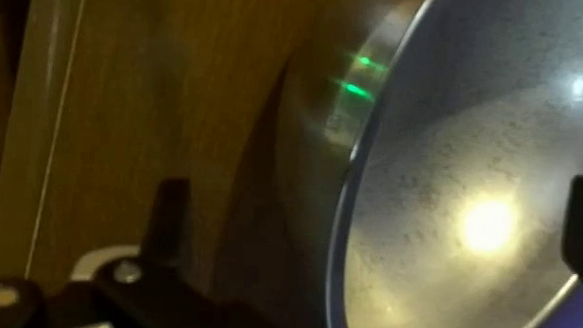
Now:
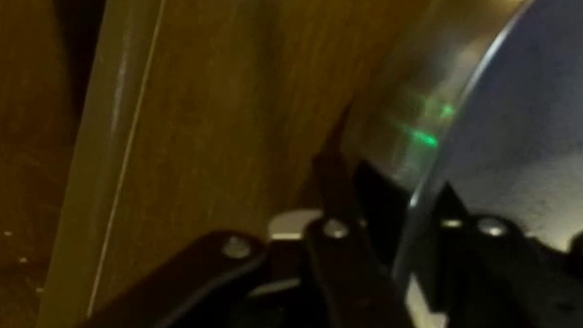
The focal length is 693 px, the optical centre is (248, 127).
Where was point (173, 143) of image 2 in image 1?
[104, 94]
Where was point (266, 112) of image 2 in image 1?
[191, 66]
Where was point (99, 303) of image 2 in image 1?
[40, 244]
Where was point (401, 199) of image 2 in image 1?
moved
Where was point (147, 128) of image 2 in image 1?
[80, 80]
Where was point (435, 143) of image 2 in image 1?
moved
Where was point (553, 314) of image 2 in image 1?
on the gripper
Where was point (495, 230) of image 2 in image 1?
on the gripper
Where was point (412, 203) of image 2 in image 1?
moved
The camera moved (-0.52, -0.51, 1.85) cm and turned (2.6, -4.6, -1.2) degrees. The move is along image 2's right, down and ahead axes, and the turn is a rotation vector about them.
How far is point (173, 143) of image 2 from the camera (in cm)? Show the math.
In image 1: (104, 94)
Lens distortion: small
Corrected for the turn = (104, 94) rotated by (-2.6, 4.6, 1.2) degrees = (162, 123)
Shift in y = 123 - 143 = -20 px
Pixels from centre = 123 - 127 = -4 px
Depth = (focal length * move down - pixels from centre * move ahead) / shift = (693 * (-0.51) - (-4) * 1.85) / (-20) = (-353.43 - (-7.4)) / (-20) = -346.03 / (-20) = 17.3 cm
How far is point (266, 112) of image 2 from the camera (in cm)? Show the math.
In image 1: (191, 66)
Lens distortion: small
Corrected for the turn = (191, 66) rotated by (-2.6, 4.6, 1.2) degrees = (248, 97)
Shift in x = 248 - 266 = -18 px
Pixels from centre = 248 - 248 = 0 px
Depth = (focal length * move right - pixels from centre * move ahead) / shift = (693 * (-0.52) - 0 * 1.85) / (-18) = (-360.36 - 0) / (-18) = -360.36 / (-18) = 20.0 cm
